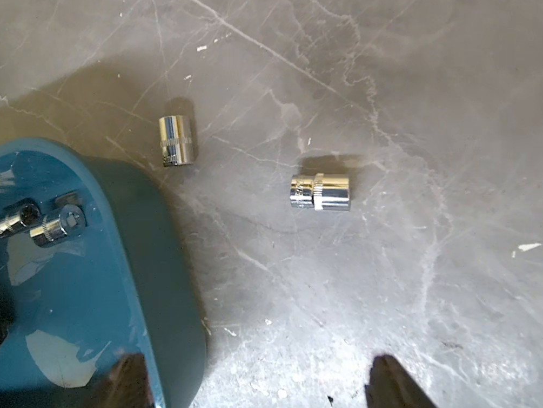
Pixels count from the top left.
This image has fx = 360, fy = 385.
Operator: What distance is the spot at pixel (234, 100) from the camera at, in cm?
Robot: 20.1 cm.
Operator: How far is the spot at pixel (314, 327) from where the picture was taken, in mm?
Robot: 205 mm.
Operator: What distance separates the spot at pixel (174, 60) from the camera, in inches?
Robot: 8.1 in.
